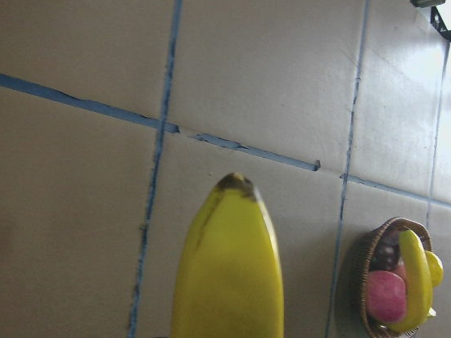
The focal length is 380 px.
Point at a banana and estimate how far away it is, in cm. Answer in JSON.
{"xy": [227, 303], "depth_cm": 13.2}
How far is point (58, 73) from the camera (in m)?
0.345
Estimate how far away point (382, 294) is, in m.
0.623
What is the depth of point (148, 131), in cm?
41.0
